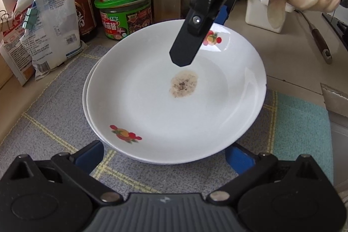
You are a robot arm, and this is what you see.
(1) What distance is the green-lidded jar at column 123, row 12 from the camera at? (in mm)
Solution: 277 millimetres
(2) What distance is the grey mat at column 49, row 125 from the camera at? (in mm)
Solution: 205 millimetres
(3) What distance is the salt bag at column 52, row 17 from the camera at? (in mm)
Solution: 237 millimetres
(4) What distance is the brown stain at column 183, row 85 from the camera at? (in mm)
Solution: 197 millimetres
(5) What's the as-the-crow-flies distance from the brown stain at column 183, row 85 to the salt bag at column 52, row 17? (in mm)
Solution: 233 millimetres
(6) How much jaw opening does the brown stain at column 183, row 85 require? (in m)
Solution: 0.027 metres
